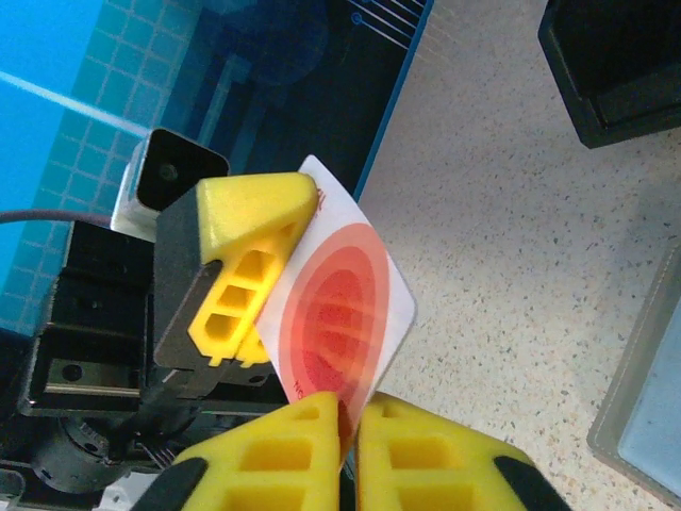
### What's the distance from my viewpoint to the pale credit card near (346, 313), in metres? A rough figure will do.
0.10 metres

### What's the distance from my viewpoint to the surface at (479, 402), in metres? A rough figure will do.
0.27 metres

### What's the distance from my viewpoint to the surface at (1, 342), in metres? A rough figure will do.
0.18 metres

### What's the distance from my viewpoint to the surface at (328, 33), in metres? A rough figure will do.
0.63 metres

